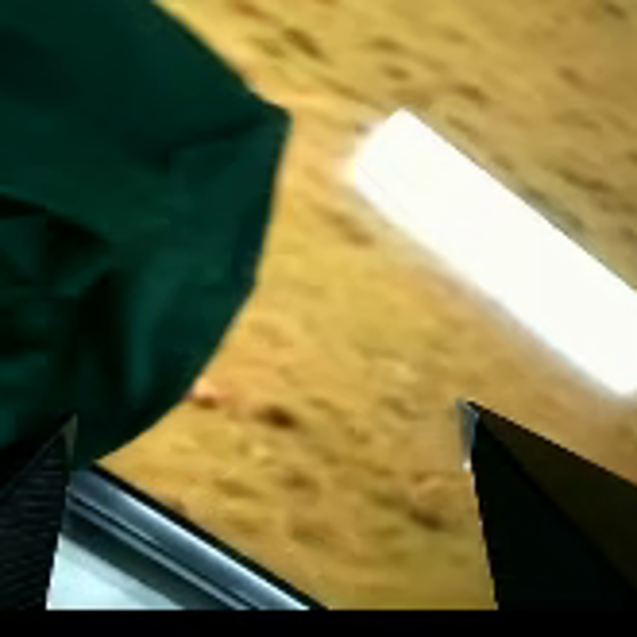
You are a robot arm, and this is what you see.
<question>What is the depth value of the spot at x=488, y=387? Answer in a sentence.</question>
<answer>The estimated depth of the spot at x=488, y=387 from the camera is 42.1 centimeters.</answer>
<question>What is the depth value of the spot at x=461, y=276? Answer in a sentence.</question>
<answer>The estimated depth of the spot at x=461, y=276 from the camera is 40.9 centimeters.</answer>
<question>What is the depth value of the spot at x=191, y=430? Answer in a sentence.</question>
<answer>The estimated depth of the spot at x=191, y=430 from the camera is 39.2 centimeters.</answer>
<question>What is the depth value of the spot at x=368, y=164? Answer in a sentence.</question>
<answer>The estimated depth of the spot at x=368, y=164 from the camera is 39.1 centimeters.</answer>
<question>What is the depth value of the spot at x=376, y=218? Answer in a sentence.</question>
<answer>The estimated depth of the spot at x=376, y=218 from the camera is 39.5 centimeters.</answer>
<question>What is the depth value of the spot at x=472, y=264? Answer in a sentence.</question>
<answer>The estimated depth of the spot at x=472, y=264 from the camera is 40.9 centimeters.</answer>
